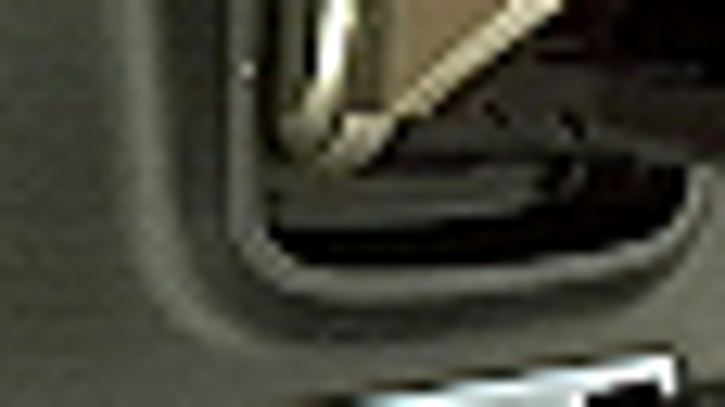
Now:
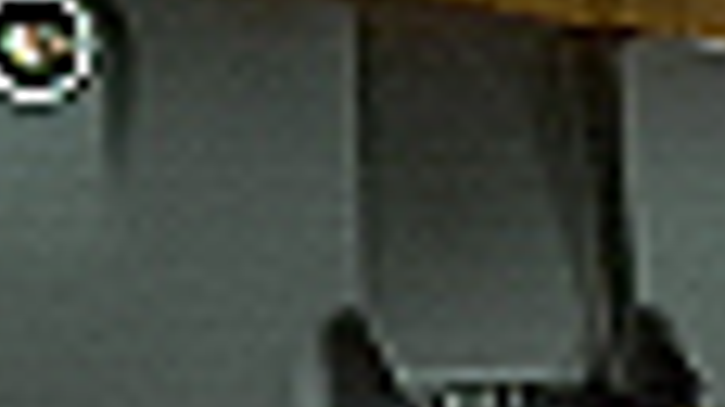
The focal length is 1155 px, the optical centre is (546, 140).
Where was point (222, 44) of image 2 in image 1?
out of view
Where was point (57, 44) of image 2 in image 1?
out of view
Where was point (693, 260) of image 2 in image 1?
out of view
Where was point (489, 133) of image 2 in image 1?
out of view
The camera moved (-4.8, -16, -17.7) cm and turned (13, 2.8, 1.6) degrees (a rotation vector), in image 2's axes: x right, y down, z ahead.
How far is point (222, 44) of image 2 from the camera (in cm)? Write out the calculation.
Same point in image 1: out of view, so can't triangulate
Depth: about 60.5 cm
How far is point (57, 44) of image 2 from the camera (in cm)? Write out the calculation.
Same point in image 1: out of view, so can't triangulate
Depth: about 54.9 cm
